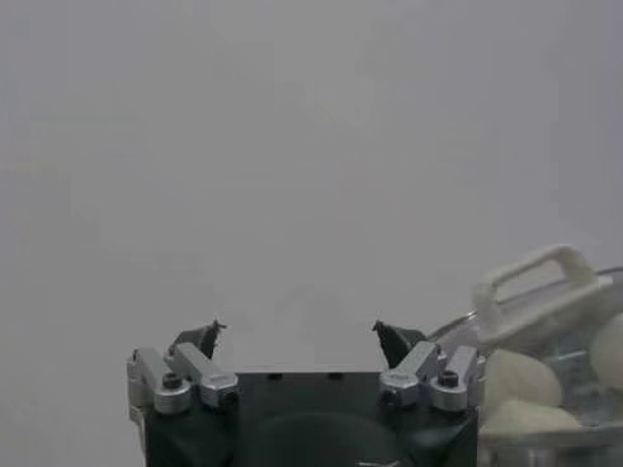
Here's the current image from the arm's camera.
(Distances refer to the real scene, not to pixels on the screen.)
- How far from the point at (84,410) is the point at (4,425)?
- approx 10.6 centimetres
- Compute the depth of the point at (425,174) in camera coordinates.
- 67.5 centimetres.
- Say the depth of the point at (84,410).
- 53.8 centimetres or so.
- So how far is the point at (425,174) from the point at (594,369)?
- About 35.8 centimetres.
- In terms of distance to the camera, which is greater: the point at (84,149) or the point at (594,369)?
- My answer is the point at (84,149).
